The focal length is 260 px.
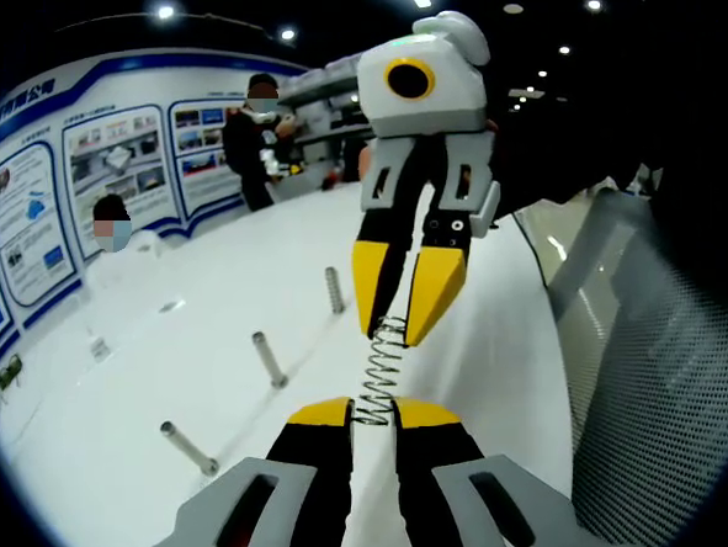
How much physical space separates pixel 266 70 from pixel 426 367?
3.456 metres

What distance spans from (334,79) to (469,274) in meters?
2.581

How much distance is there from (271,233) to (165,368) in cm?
56.3

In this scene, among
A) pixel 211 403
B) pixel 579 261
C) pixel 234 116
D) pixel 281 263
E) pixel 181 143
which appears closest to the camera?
pixel 211 403

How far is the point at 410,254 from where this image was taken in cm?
45.7

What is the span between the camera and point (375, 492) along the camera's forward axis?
0.122 m

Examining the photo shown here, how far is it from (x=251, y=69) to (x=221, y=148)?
43.00 inches

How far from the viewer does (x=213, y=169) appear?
6.698 feet

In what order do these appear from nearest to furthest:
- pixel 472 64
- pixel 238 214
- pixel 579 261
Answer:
1. pixel 472 64
2. pixel 579 261
3. pixel 238 214

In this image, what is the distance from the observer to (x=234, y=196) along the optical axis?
2333mm

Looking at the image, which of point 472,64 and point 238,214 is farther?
point 238,214

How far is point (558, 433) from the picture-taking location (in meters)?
0.124

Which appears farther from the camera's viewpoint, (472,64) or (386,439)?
(386,439)

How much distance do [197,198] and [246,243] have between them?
1802 millimetres

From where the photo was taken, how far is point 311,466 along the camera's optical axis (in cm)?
5.5

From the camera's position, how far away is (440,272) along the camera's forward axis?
4.37 inches

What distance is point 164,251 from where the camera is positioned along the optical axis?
1035 millimetres

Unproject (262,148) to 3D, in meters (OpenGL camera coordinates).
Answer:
(-0.598, 0.740, -1.337)

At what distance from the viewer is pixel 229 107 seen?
200.4 centimetres

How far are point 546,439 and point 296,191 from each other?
1614 millimetres

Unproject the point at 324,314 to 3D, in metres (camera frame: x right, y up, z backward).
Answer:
(-0.049, -0.051, -0.319)

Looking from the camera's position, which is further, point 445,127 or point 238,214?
point 238,214

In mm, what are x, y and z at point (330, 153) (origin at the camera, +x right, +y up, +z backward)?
(-401, 1442, -2886)
